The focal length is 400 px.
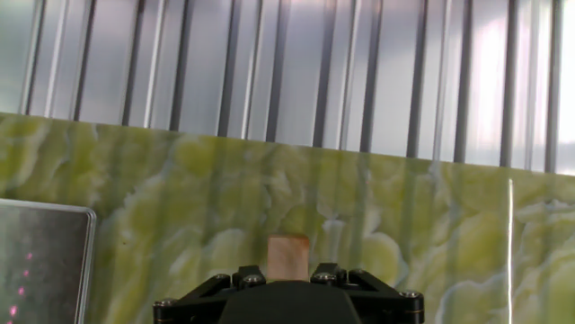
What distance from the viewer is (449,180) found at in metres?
0.34

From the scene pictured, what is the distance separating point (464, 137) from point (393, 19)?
0.391ft

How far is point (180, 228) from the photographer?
328 mm

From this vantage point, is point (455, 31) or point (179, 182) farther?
point (455, 31)

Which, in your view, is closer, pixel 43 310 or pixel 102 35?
pixel 43 310

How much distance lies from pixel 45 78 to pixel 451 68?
34.1 centimetres

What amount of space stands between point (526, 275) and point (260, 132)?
252 millimetres

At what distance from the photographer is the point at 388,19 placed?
354mm

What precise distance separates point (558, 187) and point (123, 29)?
392 millimetres

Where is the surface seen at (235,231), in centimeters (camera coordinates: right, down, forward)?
(-4.5, 5.2, 33.0)

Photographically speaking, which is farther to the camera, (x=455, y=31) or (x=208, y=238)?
(x=455, y=31)

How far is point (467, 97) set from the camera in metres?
0.35

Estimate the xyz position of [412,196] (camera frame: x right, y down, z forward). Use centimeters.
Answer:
(10.2, 2.4, 34.0)

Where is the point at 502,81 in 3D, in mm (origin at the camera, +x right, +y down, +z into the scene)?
(184, -75, 355)

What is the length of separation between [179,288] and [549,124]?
1.122 ft

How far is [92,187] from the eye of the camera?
327 millimetres

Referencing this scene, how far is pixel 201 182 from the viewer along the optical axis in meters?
0.33

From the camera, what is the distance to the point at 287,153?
338 mm

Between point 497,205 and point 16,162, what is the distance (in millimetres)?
396

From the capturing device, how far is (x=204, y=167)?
333 mm

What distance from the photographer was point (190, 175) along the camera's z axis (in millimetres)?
332
